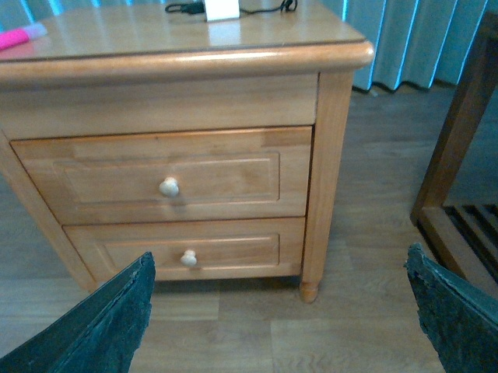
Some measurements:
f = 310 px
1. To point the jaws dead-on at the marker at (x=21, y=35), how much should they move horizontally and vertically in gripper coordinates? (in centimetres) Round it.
left by 29 / up by 5
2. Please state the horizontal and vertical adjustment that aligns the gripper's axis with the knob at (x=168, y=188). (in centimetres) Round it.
left by 12 / down by 13
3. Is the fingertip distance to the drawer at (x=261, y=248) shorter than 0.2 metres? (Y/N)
N
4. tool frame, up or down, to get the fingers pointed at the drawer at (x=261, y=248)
down
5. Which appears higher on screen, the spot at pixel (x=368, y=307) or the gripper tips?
the gripper tips
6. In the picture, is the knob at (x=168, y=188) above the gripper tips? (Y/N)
Y
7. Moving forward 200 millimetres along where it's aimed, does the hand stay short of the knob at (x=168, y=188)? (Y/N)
Y
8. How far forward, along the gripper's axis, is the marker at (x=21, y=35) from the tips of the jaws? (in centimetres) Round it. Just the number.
34
